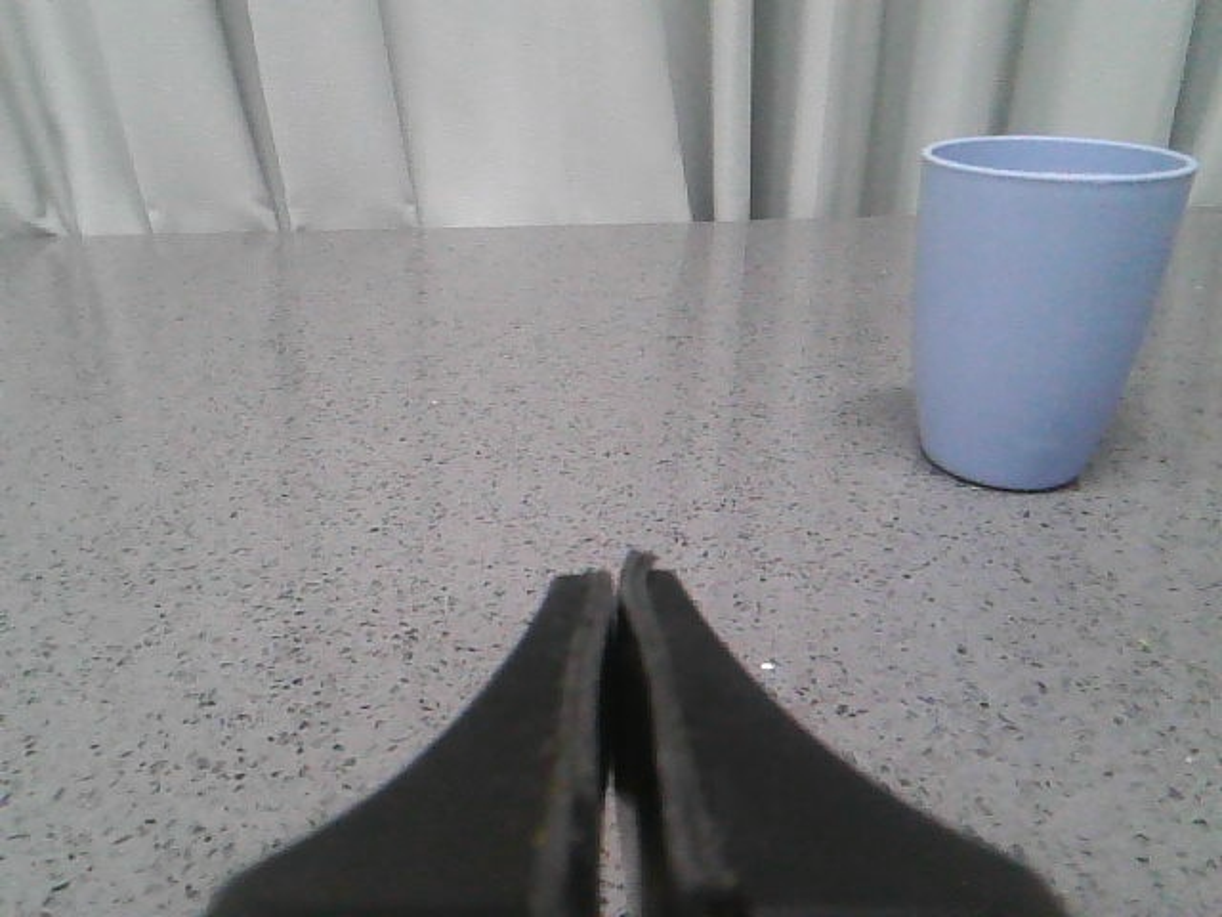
Operator: The cup is how far from the camera (inches)? Round it. Just the number.
Robot: 10
Operator: Guess the length of the cup. I need it in inches. Round it. Just the number.
Robot: 5
